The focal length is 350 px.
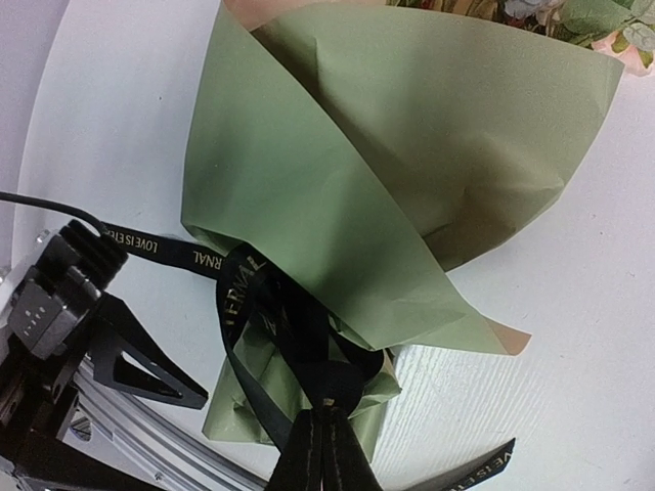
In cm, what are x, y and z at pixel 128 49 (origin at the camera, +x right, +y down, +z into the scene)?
(-22.5, -23.1, 32.8)

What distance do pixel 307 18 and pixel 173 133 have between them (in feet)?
0.689

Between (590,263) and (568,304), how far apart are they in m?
0.032

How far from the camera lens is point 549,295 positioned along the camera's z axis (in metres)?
0.205

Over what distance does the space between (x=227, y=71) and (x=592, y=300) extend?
0.268 m

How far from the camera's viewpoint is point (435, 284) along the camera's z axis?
0.118 m

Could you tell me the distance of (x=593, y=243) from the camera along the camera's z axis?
0.192m

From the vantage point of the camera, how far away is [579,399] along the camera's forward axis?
19.7cm

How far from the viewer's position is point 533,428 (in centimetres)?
21.0

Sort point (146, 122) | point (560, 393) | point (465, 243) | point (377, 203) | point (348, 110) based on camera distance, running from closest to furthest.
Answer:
point (377, 203) → point (348, 110) → point (465, 243) → point (560, 393) → point (146, 122)

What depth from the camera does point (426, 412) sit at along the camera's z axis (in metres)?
0.238

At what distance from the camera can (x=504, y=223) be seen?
0.165 m

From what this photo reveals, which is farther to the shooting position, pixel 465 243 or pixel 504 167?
pixel 465 243

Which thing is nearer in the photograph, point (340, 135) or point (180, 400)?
point (340, 135)

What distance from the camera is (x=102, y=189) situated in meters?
0.346

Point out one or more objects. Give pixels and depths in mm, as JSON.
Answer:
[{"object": "ribbon", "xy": [246, 281], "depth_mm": 175}]

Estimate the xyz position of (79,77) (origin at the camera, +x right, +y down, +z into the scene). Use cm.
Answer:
(-32.9, -23.1, 36.6)

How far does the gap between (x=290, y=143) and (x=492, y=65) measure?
3.97 inches
